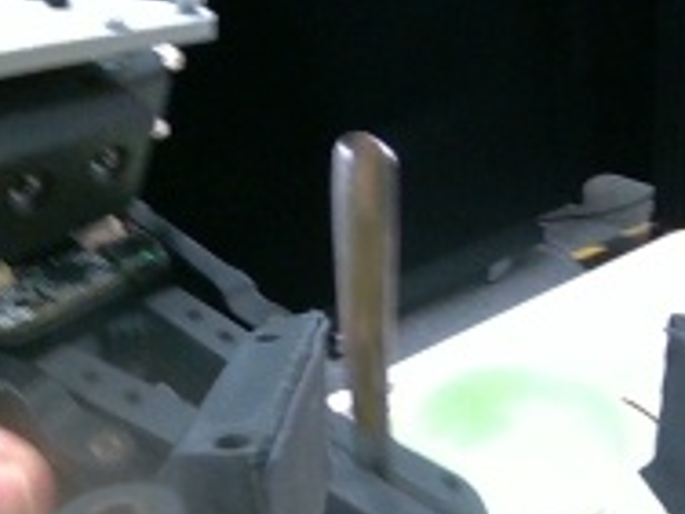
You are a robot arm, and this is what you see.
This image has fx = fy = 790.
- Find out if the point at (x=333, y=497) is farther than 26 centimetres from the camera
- no
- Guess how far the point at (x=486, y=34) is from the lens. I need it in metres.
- 1.491 metres
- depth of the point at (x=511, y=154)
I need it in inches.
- 64.6 inches
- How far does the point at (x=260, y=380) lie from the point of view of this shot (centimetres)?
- 8.2 centimetres
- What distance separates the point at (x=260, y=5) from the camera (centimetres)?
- 126.3 centimetres
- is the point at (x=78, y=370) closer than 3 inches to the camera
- no
